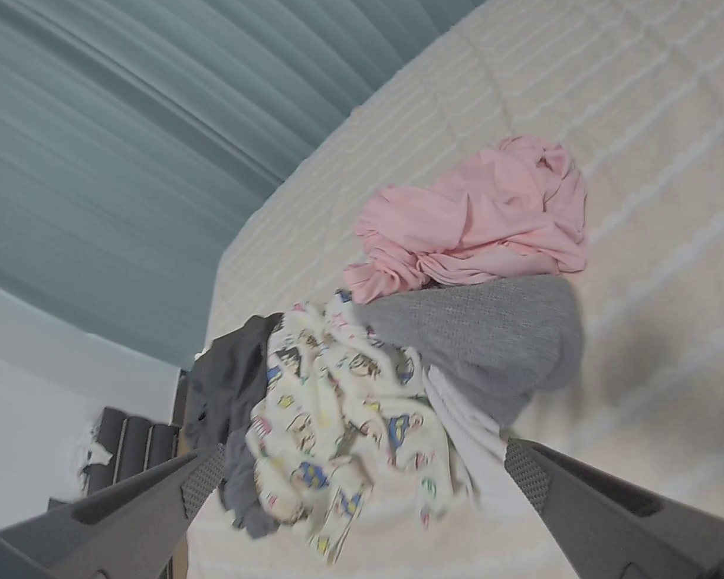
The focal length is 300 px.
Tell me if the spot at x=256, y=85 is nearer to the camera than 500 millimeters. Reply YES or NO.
NO

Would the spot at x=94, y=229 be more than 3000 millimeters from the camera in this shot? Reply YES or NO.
NO

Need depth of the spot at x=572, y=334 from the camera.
206 millimeters

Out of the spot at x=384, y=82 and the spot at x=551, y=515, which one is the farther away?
The spot at x=384, y=82

